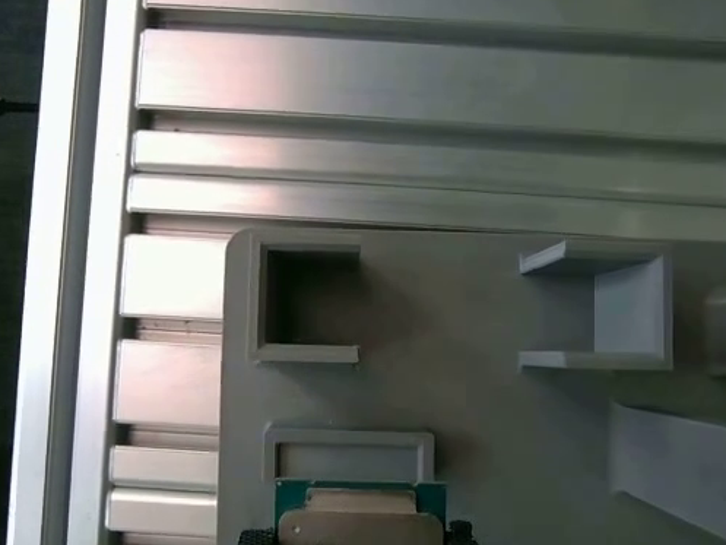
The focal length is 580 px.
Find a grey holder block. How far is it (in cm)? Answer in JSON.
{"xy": [633, 306], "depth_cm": 18.6}
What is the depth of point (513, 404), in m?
0.210
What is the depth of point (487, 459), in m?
0.209
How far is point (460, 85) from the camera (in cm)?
22.2
